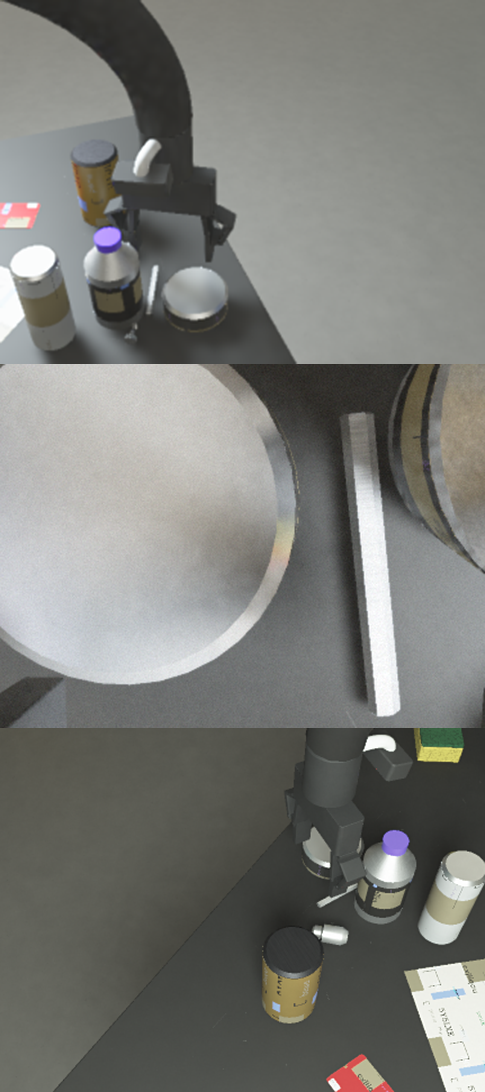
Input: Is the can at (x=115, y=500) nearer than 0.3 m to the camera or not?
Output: Yes
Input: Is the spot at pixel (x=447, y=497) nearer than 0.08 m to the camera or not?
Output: No
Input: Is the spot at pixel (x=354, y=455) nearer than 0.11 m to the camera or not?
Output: No
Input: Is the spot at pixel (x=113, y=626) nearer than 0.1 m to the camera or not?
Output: No
